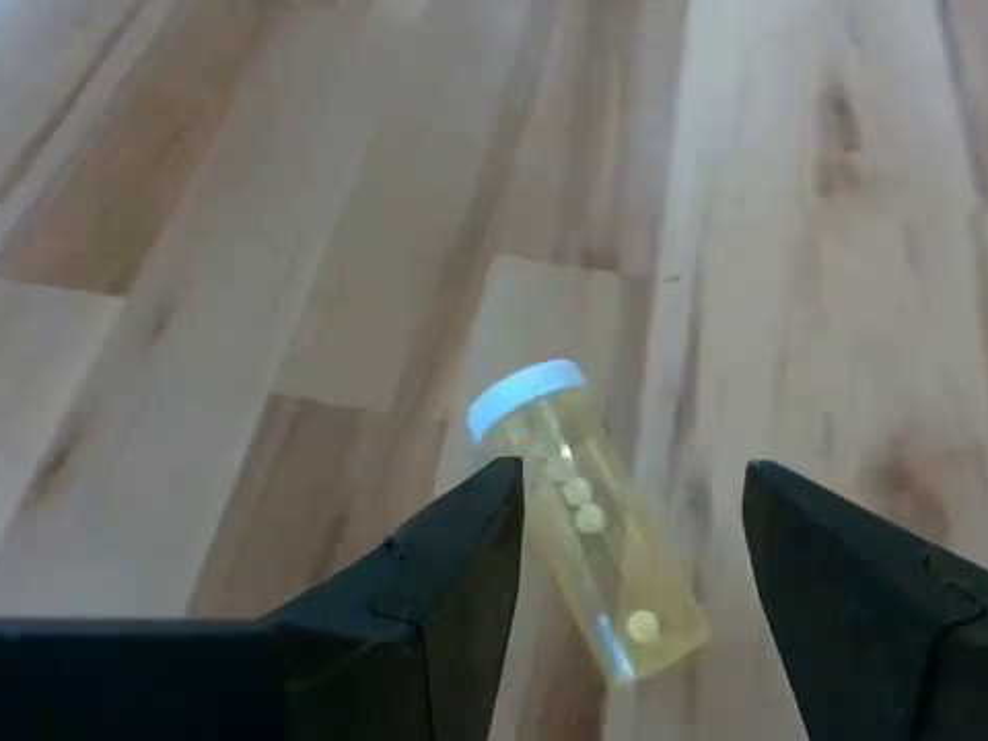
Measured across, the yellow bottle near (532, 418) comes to 1 inch.
